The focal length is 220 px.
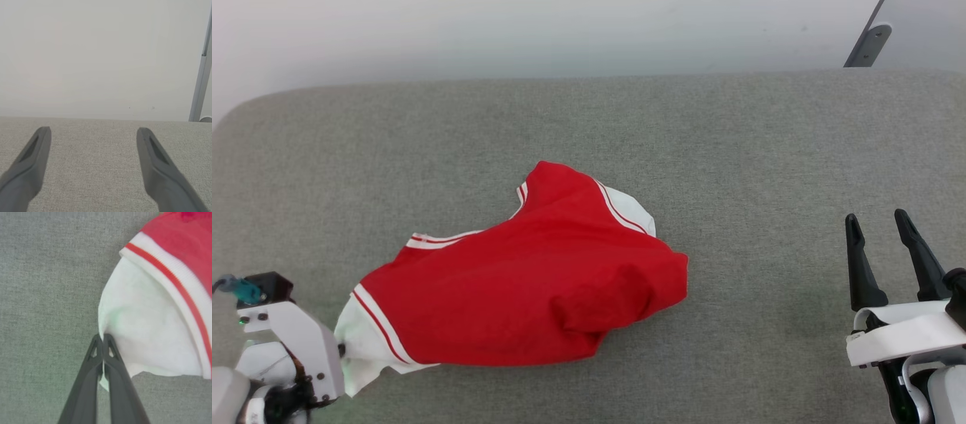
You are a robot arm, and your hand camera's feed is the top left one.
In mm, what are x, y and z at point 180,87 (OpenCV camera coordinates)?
(191, -47, 574)

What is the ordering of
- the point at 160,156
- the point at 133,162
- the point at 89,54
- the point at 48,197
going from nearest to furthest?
1. the point at 160,156
2. the point at 48,197
3. the point at 133,162
4. the point at 89,54

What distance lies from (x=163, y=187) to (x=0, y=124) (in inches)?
15.60

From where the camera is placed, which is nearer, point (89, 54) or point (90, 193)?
point (90, 193)

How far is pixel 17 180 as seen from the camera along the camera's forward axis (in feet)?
0.248

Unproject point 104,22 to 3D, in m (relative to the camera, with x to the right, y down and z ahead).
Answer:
(-0.004, -0.195, 0.502)

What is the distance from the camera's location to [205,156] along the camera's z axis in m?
0.338

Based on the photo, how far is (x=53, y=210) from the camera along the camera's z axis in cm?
24.1

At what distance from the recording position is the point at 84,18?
49.7 centimetres

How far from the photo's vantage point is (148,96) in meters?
0.583

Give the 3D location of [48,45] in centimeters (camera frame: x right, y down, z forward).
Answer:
(-14.1, -14.8, 52.0)

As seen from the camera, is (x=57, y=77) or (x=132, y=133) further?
(x=57, y=77)

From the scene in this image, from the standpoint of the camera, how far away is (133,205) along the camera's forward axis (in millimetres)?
250

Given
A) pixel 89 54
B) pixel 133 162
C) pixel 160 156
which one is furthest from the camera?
pixel 89 54

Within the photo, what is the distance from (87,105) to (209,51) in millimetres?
346

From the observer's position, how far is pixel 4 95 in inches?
22.48

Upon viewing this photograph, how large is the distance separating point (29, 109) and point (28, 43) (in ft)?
0.590

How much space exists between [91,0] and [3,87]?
31.4 centimetres

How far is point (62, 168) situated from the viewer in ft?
0.975

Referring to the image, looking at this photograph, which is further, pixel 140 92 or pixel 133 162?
pixel 140 92

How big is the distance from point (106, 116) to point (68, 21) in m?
0.266

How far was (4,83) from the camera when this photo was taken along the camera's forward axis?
0.556 m

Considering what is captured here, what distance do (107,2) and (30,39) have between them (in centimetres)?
20.2
